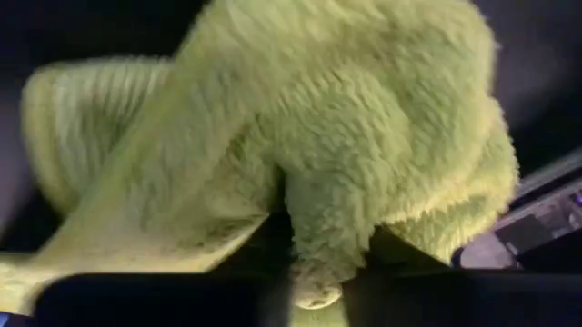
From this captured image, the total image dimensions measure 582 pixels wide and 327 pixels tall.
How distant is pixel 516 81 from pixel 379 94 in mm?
61

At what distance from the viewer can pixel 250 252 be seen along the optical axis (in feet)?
0.211

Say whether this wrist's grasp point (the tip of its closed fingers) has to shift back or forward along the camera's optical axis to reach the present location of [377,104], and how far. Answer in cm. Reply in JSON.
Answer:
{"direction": "back", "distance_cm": 2.0}

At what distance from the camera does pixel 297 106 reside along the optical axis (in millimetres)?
86

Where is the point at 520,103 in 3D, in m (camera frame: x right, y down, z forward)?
(0.093, -0.024, 0.118)

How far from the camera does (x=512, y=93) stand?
113 millimetres

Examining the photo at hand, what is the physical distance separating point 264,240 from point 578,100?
0.483 ft

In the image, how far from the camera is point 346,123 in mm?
87

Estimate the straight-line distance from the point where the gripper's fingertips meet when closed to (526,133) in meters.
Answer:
0.106

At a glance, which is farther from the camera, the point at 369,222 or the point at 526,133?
the point at 526,133

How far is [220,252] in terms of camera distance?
0.371 ft

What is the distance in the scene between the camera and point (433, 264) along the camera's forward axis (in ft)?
0.198

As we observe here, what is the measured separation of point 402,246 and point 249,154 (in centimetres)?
5.1

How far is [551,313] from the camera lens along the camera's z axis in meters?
0.036

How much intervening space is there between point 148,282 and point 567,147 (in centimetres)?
19.5

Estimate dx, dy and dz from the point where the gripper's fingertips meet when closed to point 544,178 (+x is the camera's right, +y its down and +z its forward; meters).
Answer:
(0.130, -0.010, 0.052)

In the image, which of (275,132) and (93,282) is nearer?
(93,282)

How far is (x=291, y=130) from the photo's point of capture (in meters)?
0.088

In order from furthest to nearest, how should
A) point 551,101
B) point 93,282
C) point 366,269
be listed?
point 551,101, point 366,269, point 93,282

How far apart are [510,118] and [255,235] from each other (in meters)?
0.120

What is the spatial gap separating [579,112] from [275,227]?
14.9 cm

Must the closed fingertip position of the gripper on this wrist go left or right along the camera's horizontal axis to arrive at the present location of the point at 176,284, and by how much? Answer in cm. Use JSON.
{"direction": "left", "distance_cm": 2.4}

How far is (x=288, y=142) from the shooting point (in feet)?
0.291

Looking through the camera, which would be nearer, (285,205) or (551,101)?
(285,205)

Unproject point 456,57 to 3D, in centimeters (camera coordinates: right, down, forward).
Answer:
(4.8, -3.1, 8.6)

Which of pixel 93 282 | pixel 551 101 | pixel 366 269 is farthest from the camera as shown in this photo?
pixel 551 101

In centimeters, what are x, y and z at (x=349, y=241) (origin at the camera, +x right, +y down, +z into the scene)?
(1.6, 2.1, 7.8)
